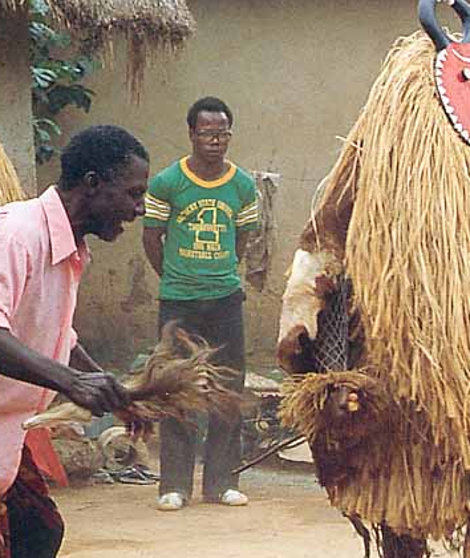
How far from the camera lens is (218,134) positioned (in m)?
7.51

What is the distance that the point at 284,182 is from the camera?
10451mm

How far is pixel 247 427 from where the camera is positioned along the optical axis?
8808 millimetres

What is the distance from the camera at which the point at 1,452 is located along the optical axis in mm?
3793

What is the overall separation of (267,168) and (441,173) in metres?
6.70

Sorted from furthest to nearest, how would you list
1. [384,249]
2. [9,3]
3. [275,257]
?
[275,257] > [9,3] > [384,249]

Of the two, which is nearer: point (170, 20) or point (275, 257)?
point (170, 20)

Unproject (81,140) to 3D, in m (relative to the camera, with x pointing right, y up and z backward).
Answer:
(-0.36, 0.33, -3.82)

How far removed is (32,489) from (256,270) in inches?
173

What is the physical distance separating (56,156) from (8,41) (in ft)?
8.66

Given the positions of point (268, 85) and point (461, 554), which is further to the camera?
point (268, 85)

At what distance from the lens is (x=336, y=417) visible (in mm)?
3818

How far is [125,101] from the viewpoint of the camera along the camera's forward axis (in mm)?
10600

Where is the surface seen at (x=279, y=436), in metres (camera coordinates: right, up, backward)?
(0.25, -0.87, -8.83)

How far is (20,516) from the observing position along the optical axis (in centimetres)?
402

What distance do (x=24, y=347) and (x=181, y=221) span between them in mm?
4133

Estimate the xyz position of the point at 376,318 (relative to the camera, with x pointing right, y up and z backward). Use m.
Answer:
(0.33, -0.09, -3.75)

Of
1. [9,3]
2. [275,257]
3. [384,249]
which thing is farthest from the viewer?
[275,257]

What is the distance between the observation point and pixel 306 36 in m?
10.3

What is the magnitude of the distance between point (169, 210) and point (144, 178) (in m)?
3.82

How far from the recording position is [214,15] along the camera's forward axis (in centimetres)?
1042

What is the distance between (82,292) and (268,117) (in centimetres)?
168

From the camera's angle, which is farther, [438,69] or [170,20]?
[170,20]
